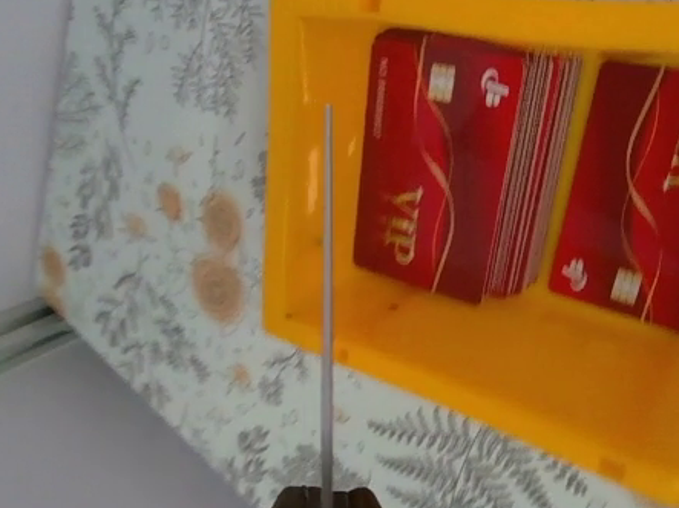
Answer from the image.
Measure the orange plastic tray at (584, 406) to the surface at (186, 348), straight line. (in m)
About 0.261 meters, straight-line.
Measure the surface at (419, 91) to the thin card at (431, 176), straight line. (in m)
About 0.029 meters, straight-line.
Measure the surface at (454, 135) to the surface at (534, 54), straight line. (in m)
About 0.035 meters, straight-line.
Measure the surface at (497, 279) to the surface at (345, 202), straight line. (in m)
About 0.062 meters, straight-line.
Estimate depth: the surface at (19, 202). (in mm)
It's about 425 millimeters away.
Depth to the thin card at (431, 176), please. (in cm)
Around 23.2 centimeters.
